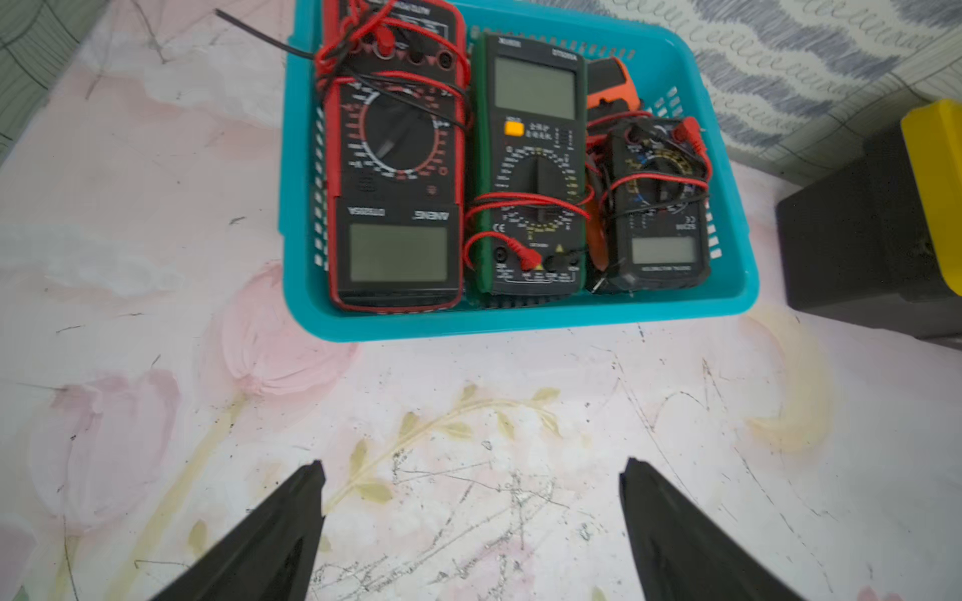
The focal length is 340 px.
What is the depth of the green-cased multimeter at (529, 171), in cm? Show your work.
Real span: about 8.1 cm
Opposite edges: (474, 169), (584, 173)
Apparent span = sqrt((584 - 474)^2 + (173 - 169)^2) = 110 px
Distance = focal length * real span / apparent span = 340 * 8.1 / 110 = 25.0 cm
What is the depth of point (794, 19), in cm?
33.5
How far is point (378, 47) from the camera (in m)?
0.194
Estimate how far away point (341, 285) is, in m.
0.204
